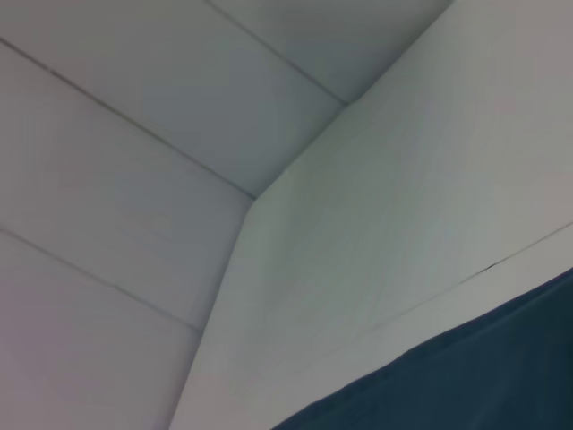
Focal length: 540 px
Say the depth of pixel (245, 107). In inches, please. 44.9 inches
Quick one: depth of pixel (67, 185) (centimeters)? 108.6 centimeters
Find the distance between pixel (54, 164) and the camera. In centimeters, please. 109.3 centimeters
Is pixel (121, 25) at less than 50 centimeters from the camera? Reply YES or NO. NO
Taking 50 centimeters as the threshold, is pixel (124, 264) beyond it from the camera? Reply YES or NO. YES
